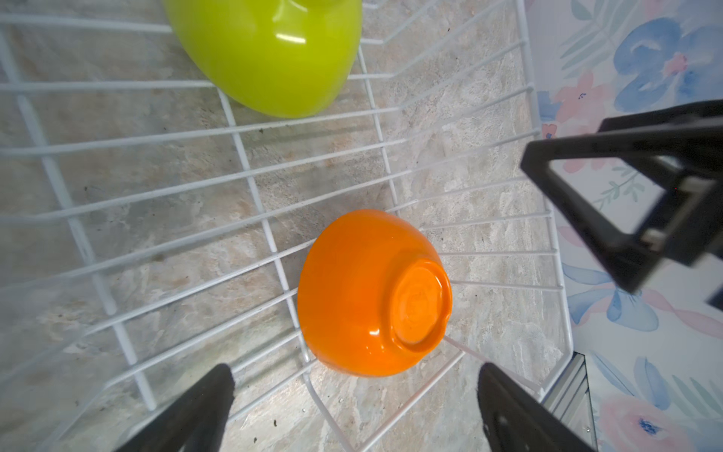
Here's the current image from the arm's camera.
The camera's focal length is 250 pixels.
(1) If the image were rotated 180 degrees, which side would the dish rack seen at (x=79, y=264) be on, right or left?
Solution: right
(2) With pixel x increasing to the right, is the image centre's x minus the dish rack seen at (x=79, y=264)'s x-coordinate positive or negative?
Solution: positive
